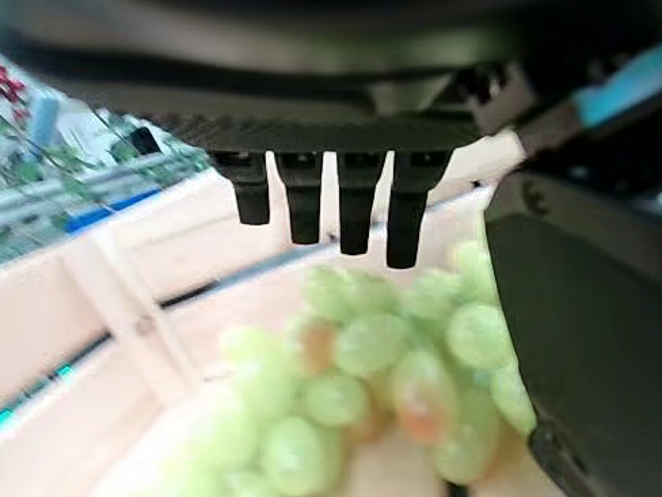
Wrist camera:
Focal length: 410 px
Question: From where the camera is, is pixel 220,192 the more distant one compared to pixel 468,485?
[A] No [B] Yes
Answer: [B]

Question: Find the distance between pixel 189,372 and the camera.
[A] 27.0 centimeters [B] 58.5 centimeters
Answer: [A]

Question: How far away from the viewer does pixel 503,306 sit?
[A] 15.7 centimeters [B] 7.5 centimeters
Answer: [B]

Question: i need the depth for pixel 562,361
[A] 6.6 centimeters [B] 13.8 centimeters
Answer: [A]

